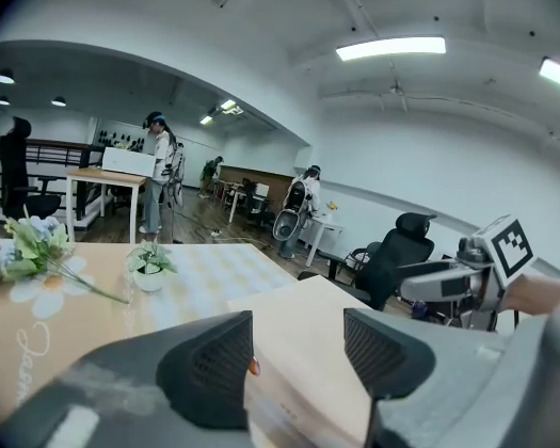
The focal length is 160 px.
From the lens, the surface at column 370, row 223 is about 94 in away.
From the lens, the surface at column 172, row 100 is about 155 in away.
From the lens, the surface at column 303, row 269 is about 89 in away.
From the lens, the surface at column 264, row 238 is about 123 in away.
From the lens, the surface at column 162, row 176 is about 69 in away.
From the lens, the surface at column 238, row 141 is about 211 in away.
